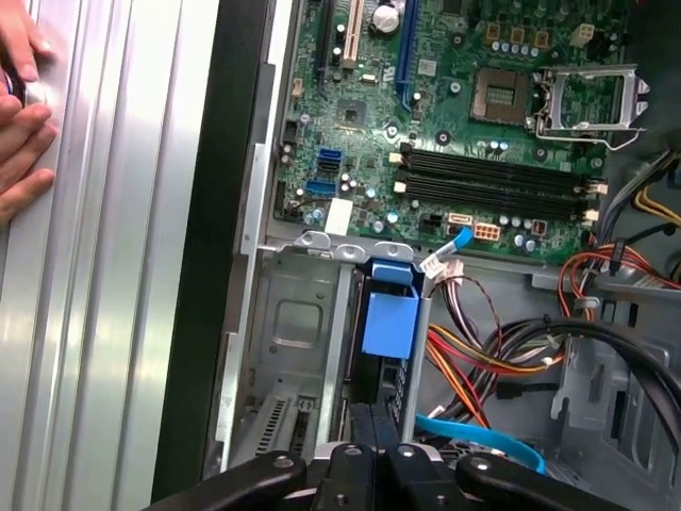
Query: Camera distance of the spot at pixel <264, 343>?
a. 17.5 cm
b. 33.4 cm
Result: b
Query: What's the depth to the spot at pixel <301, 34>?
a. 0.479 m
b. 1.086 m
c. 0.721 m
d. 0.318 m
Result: d
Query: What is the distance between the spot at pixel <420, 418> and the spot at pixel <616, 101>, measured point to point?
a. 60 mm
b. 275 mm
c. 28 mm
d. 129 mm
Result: b
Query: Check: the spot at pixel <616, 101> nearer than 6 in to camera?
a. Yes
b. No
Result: b
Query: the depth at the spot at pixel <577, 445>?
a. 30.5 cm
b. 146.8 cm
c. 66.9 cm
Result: a
